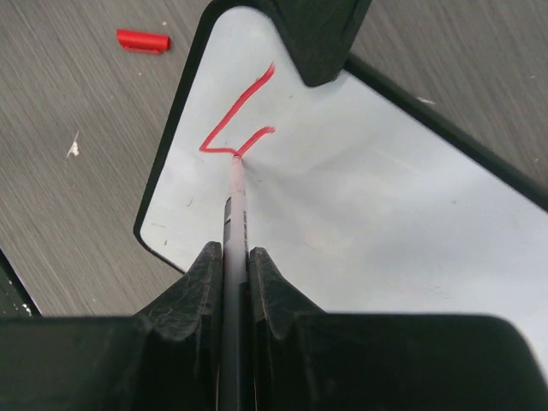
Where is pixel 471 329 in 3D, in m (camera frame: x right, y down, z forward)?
(0.018, 0.011, 0.035)

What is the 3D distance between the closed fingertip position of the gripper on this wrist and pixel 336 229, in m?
0.062

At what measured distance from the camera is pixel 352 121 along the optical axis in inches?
5.82

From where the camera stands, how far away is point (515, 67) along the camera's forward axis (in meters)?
0.325

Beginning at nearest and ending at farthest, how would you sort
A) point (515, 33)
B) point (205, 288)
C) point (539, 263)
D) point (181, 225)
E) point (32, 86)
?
point (205, 288) < point (539, 263) < point (181, 225) < point (32, 86) < point (515, 33)

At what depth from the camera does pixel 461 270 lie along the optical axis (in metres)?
0.179

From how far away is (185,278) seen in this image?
0.349ft

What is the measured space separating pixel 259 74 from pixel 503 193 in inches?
4.10

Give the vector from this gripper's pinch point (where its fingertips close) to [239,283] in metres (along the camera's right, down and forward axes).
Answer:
(0.004, 0.005, -0.030)

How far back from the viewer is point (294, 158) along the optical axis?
0.558 ft

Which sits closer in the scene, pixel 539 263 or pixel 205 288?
pixel 205 288

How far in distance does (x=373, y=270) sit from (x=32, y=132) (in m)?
0.287

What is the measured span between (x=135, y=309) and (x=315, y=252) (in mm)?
188

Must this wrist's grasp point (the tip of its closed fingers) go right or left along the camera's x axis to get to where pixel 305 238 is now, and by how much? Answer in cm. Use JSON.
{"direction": "right", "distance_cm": 3.2}

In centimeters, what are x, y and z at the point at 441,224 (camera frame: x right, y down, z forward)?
(7.2, 0.8, 16.6)

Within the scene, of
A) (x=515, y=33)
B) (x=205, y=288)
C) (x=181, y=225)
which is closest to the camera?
(x=205, y=288)

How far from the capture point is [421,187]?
15.7 centimetres

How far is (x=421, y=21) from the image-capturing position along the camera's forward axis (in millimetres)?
315

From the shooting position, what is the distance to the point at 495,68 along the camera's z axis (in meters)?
0.323

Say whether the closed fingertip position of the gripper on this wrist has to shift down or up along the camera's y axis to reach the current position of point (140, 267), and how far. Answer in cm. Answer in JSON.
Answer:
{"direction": "down", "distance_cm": 3.3}

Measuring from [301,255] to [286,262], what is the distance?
14mm

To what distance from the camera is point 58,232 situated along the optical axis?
300 mm

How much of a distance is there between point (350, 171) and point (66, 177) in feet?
0.812

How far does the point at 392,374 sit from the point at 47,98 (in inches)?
13.51

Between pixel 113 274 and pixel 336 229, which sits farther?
pixel 113 274

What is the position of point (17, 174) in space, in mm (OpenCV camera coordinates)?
(-216, -26, 294)

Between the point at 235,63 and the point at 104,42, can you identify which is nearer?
the point at 235,63
